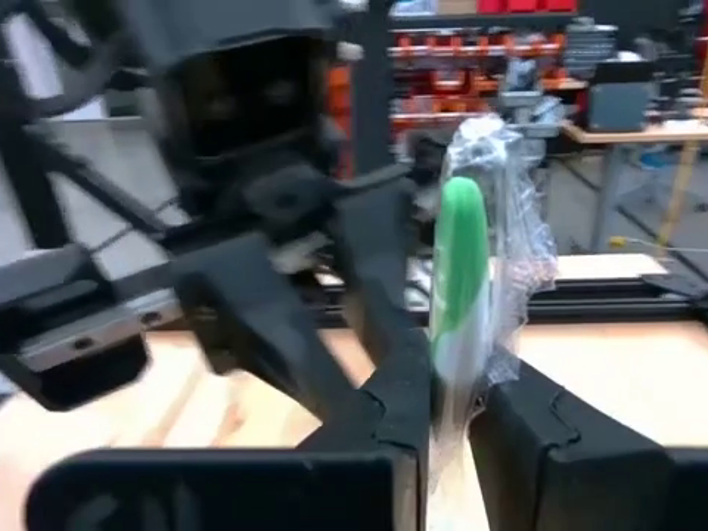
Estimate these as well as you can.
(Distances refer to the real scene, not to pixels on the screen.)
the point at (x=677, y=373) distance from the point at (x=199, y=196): 46.8 centimeters
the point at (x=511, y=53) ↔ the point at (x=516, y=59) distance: 3.4 centimeters
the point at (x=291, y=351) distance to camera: 13.6 centimeters
